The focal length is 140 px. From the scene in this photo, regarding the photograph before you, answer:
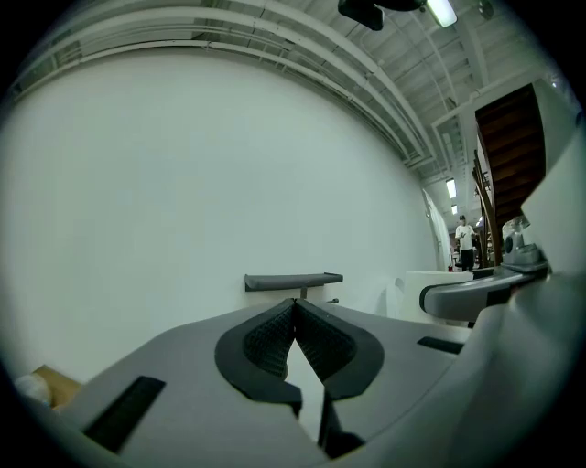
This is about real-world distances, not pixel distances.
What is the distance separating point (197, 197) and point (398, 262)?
1169 millimetres

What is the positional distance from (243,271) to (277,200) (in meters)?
0.257

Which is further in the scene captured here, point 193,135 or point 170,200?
point 193,135

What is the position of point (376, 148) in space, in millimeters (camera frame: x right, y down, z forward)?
(836, -834, 1117)

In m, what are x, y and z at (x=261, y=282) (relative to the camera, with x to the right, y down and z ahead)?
(-0.067, 0.111, 0.291)

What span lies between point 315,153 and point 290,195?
0.311 meters

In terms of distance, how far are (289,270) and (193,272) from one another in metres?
0.280

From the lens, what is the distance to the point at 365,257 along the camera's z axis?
63.7 cm

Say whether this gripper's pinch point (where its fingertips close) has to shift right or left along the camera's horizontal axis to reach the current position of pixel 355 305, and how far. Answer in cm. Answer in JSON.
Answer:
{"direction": "right", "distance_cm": 27.5}

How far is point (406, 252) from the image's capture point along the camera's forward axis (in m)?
0.932

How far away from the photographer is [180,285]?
0.285m

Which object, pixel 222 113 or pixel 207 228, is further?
pixel 222 113

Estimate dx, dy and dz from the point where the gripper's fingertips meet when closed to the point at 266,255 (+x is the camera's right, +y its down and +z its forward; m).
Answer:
(-0.084, 0.016, 0.302)

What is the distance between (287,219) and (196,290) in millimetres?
345

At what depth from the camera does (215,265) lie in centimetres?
33.9

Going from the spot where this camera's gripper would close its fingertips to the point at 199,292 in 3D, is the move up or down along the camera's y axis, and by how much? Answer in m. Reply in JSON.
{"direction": "down", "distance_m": 0.103}

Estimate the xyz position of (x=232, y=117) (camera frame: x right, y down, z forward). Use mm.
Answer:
(-249, -483, 452)

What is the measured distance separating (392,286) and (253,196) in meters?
0.802

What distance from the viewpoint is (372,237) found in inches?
27.62

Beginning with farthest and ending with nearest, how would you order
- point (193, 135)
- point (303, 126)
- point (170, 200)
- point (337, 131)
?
point (337, 131) → point (303, 126) → point (193, 135) → point (170, 200)

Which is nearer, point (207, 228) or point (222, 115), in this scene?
point (207, 228)

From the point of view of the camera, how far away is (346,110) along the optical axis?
1.045m

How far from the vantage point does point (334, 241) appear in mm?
555

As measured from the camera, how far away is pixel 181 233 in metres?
0.312

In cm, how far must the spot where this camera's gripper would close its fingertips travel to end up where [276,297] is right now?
32.4

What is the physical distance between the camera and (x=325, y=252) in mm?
521

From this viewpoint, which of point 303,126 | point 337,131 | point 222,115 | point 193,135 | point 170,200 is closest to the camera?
point 170,200
